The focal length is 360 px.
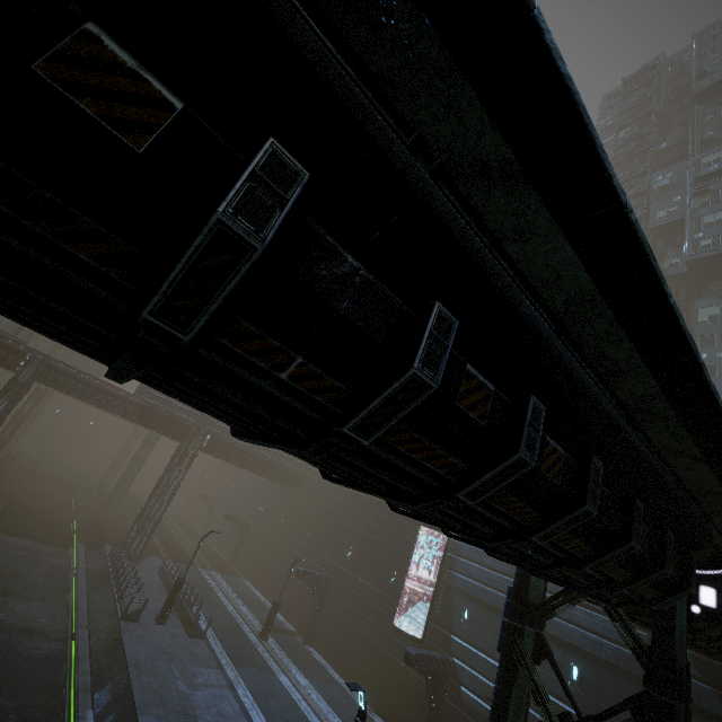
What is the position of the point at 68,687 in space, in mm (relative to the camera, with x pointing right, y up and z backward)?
(-12684, -14150, -15641)

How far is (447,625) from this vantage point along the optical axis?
2206cm

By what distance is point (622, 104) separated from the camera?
54.8m

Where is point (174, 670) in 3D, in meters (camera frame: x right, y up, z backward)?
(-9.41, -15.61, -18.20)

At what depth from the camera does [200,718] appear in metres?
15.7

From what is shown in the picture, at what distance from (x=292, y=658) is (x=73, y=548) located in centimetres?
2100

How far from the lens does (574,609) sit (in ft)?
58.9

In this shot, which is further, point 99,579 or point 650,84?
point 650,84

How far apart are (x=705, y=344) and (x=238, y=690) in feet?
144

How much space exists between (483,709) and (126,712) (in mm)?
16640

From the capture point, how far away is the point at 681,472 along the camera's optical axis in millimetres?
5430

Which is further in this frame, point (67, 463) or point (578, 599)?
point (67, 463)

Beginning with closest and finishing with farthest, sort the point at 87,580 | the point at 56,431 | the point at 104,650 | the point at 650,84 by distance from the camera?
the point at 104,650
the point at 87,580
the point at 650,84
the point at 56,431

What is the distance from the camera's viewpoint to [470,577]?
22359mm

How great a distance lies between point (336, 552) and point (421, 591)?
984cm

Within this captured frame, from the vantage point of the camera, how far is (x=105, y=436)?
77.3 metres

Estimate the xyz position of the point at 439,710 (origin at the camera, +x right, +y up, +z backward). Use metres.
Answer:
(4.26, -18.97, -19.61)

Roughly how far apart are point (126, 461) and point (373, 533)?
72145 millimetres

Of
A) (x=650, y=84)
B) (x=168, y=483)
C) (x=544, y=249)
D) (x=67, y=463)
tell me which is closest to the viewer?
(x=544, y=249)

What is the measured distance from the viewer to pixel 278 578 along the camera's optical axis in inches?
1409

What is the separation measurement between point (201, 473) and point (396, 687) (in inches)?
2166

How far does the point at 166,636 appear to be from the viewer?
2105 centimetres

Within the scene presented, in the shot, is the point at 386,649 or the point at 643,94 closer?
the point at 386,649
